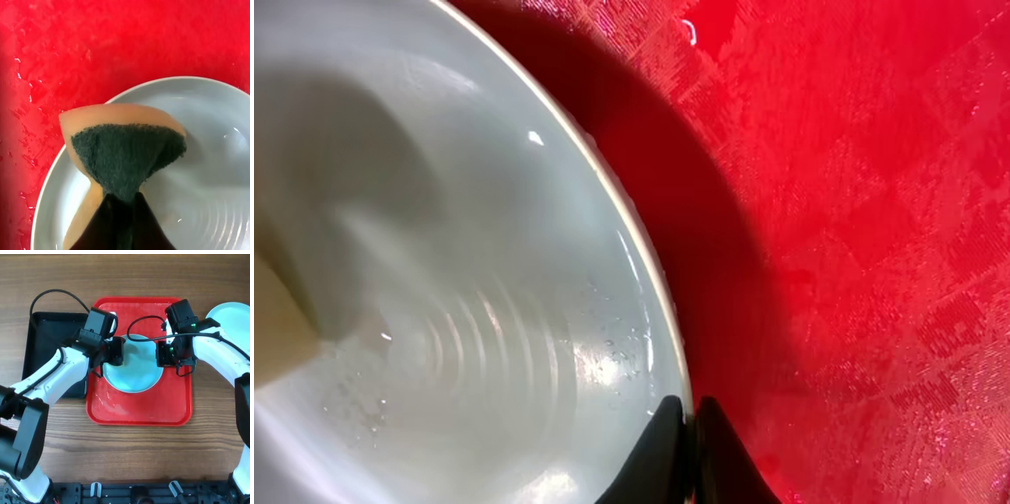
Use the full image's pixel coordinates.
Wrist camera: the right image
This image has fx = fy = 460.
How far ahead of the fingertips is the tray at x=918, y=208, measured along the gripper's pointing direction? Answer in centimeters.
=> 0.8 centimeters.
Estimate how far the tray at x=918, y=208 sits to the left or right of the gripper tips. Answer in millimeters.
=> 43 millimeters to the right.
